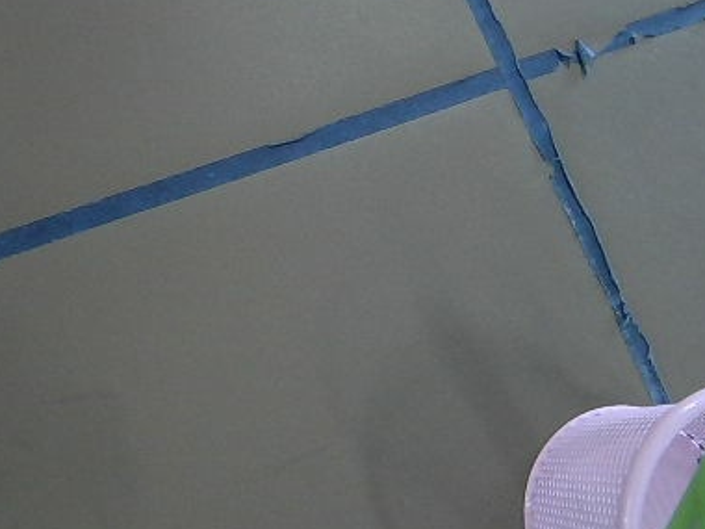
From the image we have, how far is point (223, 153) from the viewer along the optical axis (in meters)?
0.35

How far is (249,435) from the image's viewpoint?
0.32m

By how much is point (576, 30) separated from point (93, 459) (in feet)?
0.87

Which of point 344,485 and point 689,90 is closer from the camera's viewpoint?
point 344,485

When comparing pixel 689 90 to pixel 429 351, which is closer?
pixel 429 351

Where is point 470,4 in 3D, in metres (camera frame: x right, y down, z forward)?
(0.052, -0.114, 0.373)

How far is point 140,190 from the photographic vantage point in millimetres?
338

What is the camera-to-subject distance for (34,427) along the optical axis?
0.32 m

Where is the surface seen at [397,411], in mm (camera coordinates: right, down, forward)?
(17, 56, 333)

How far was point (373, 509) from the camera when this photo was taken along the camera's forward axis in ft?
1.06

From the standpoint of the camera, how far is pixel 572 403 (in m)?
0.34

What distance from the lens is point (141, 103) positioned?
0.35 metres

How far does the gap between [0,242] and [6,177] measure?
2.6cm

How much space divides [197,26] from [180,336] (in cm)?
13.0

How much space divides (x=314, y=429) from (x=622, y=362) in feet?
0.41

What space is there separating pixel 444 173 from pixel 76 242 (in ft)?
0.49

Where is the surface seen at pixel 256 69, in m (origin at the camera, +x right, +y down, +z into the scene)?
(-0.040, -0.081, 0.355)

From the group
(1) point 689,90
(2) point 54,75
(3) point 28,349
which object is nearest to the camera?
(3) point 28,349

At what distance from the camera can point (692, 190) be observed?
0.37 m

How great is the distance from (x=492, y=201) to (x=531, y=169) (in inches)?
0.89

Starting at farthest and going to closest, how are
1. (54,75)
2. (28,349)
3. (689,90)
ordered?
(689,90) > (54,75) > (28,349)

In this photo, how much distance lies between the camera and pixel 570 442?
12.46 inches

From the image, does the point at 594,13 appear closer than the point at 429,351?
No
